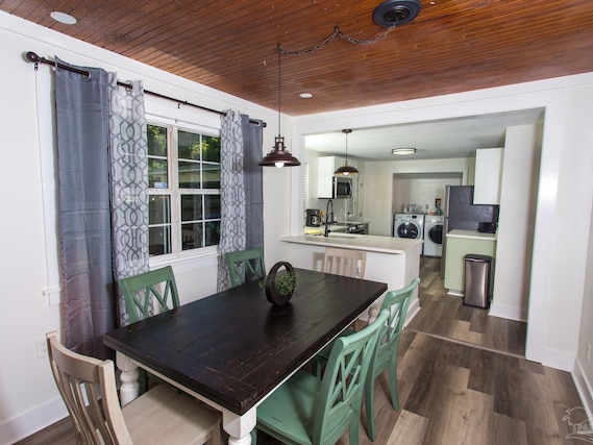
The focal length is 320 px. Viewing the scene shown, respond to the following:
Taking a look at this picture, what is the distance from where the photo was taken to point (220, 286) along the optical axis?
3050 mm

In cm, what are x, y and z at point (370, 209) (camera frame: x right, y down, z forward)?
(183, -31, 795)

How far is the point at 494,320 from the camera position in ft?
12.2

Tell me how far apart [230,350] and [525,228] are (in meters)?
3.70

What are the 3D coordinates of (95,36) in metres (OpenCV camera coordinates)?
(-1.25, -1.15, 1.97)

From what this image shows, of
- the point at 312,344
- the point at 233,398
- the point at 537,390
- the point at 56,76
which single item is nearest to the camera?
the point at 233,398

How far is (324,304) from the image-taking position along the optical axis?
209 centimetres

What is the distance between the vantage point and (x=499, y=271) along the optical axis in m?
3.86

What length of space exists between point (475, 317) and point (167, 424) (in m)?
3.62

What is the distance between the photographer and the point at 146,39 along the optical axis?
1990 millimetres

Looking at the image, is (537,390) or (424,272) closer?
(537,390)

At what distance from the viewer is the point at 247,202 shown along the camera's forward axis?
10.6 ft

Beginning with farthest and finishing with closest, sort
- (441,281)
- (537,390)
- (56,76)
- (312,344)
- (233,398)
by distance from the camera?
(441,281) → (537,390) → (56,76) → (312,344) → (233,398)

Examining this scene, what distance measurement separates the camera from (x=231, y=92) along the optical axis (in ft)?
9.92

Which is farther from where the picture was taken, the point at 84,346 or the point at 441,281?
the point at 441,281

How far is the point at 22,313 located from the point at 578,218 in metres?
3.97

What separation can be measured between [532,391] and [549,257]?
1065mm

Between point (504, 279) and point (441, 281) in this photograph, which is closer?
point (504, 279)

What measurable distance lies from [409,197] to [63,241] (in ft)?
25.4

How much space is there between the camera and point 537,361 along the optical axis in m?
2.79

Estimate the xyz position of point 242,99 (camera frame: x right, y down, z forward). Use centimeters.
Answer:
(-55, -125, 324)

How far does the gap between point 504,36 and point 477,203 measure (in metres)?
2.93

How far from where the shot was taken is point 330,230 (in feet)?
18.8
